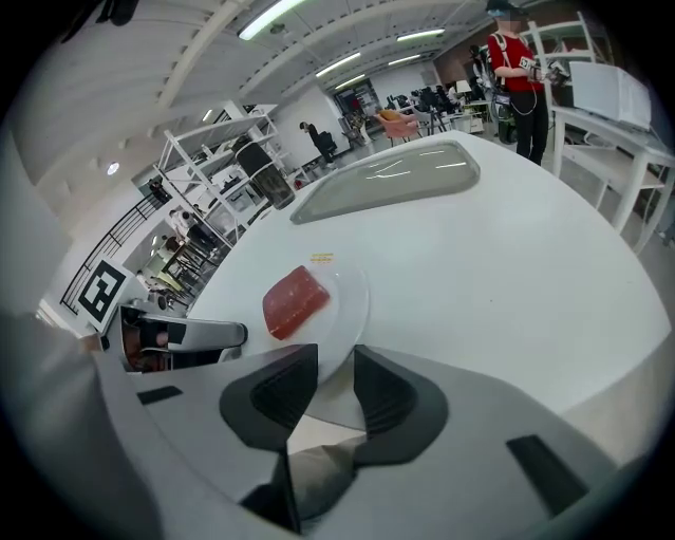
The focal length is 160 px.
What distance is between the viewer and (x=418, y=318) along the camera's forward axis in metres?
0.104

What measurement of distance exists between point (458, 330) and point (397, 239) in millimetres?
106

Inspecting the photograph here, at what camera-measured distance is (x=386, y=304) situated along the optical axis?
0.404 ft

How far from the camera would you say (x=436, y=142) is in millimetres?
287

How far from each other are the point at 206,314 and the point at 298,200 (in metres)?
0.405

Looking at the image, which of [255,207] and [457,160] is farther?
[255,207]

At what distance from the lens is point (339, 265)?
6.96 inches

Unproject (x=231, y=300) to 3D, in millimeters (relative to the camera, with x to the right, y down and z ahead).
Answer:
(-196, 58, 263)

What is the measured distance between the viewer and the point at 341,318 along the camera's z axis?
130 millimetres

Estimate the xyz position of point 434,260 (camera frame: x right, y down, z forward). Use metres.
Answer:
(0.084, -0.008, 0.125)

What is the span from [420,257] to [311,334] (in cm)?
12.1

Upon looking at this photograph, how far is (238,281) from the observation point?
30.3cm

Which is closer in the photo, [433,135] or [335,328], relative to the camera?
[335,328]

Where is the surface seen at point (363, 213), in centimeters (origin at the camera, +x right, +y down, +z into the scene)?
(3.9, -8.3, 22.8)

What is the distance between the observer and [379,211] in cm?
21.1

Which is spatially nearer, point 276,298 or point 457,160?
point 276,298

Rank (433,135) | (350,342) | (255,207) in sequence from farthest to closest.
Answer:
(255,207) → (433,135) → (350,342)

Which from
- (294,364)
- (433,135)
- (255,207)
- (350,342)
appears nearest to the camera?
(294,364)

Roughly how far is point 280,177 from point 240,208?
167.8 cm

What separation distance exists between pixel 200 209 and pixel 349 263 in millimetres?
2483

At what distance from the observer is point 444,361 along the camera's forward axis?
7.9 centimetres

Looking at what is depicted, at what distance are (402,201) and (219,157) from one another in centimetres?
225.2

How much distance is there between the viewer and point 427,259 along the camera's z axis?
0.425 feet
